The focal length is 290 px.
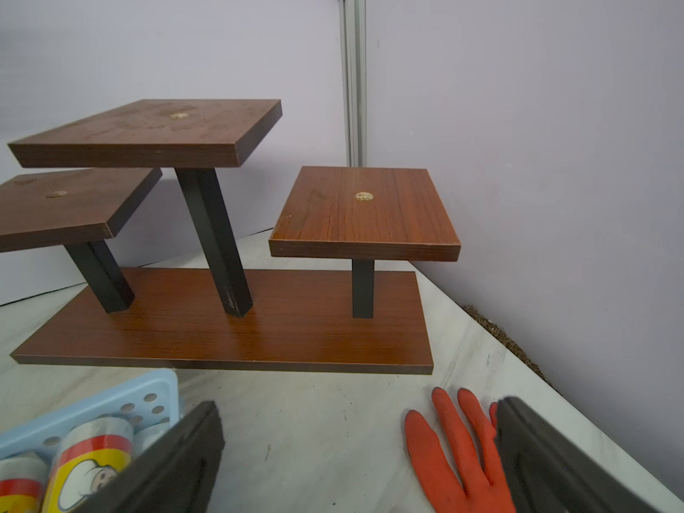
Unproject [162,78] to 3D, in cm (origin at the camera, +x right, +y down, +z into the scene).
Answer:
(-24.5, -22.8, 40.2)

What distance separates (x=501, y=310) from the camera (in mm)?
355

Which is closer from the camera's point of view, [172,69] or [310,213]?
[310,213]

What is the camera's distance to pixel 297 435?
275mm

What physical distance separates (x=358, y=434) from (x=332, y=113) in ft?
1.576

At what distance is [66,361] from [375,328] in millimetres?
356

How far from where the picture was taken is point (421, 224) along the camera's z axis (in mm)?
248

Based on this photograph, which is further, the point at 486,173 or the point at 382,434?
the point at 486,173

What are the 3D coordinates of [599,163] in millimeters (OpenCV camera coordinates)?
(215, -72, 227)

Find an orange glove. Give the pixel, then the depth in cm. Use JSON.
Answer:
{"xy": [439, 459], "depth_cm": 24.0}

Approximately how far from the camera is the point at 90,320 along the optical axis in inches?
15.04

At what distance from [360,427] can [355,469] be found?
33 millimetres

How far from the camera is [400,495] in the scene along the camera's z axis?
23.4 centimetres

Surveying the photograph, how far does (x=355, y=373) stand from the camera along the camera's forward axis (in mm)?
323

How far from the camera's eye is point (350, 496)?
236 millimetres

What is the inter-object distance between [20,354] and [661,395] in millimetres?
635

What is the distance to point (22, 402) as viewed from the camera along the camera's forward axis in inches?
12.49

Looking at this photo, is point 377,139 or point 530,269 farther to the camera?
point 377,139
